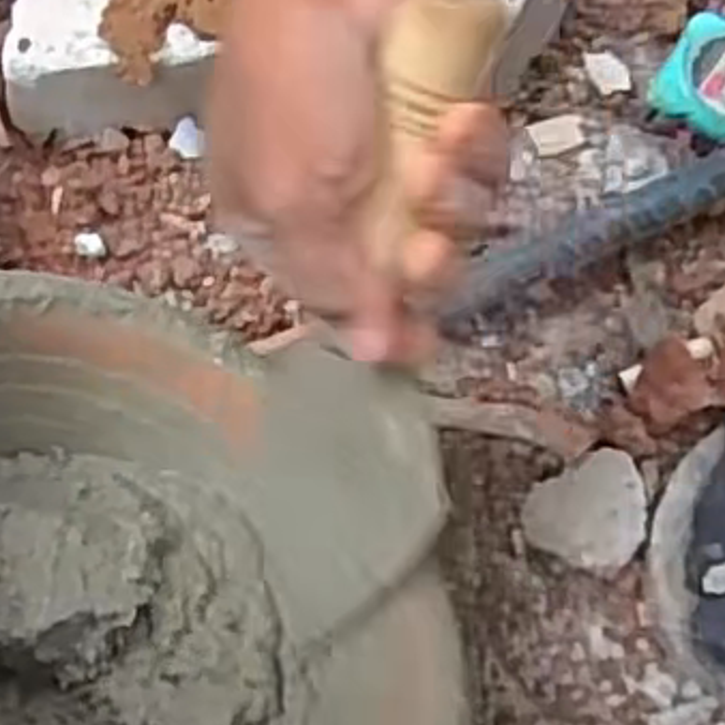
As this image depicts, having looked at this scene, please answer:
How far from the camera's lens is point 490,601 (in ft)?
1.931

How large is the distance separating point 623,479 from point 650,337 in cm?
8.0

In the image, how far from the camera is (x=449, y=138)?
36.8 centimetres

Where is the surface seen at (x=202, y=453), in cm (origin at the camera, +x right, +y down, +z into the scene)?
(-6.7, 3.8, 52.9)

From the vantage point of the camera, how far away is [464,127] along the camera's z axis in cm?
36.8

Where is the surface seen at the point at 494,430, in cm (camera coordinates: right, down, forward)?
(5.8, 2.9, 59.6)

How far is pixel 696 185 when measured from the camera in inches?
24.10

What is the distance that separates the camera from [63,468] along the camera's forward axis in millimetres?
516

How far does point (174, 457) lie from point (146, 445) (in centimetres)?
1.3

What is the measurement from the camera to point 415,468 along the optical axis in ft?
1.522

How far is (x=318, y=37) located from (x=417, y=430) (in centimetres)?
16.4

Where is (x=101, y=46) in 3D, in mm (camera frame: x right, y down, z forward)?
(-120, -146, 558)

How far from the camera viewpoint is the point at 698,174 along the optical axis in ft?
2.011

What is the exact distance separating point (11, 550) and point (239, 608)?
9.2 cm

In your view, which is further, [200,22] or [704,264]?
[704,264]

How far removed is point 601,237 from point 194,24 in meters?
0.215

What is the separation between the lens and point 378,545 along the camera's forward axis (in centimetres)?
47.3

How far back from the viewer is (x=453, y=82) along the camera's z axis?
361 millimetres

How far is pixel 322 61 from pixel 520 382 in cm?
29.5
